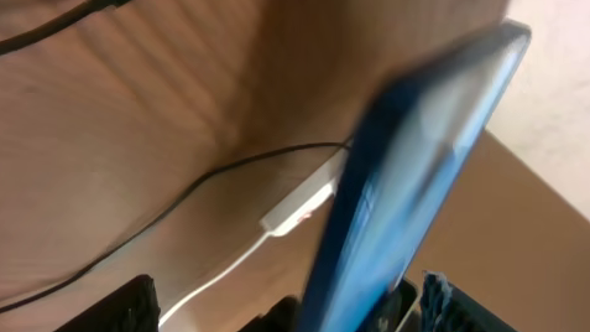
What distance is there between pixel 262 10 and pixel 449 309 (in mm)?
203

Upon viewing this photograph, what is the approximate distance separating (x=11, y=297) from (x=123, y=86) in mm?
210

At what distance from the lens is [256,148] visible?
36.8cm

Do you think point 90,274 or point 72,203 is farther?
point 90,274

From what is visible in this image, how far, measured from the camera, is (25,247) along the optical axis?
270 millimetres

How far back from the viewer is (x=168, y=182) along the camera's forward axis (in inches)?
12.62

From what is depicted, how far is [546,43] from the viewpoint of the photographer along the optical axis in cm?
49.5

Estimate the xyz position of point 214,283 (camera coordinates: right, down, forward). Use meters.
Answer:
(-0.123, 0.179, 0.620)

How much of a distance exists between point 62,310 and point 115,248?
0.09 metres

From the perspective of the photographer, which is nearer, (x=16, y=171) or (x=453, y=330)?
(x=453, y=330)

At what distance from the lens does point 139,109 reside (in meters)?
0.24

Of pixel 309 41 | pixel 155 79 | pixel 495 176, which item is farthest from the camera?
pixel 495 176

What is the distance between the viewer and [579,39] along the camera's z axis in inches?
17.25

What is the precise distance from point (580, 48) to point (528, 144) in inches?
13.37

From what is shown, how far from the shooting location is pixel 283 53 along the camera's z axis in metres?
0.28

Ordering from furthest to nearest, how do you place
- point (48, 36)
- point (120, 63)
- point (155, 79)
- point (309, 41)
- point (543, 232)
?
point (543, 232), point (309, 41), point (155, 79), point (120, 63), point (48, 36)

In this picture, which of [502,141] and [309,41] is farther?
[502,141]

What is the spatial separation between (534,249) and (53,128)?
856 millimetres

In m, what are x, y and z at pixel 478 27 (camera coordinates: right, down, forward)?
(0.226, -0.170, 0.489)

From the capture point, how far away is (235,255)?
58.4 cm

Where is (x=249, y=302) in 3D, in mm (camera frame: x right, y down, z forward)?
(-105, 314, 931)

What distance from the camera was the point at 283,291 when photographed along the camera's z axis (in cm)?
92.3

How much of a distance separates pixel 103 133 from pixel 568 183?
2.635 feet
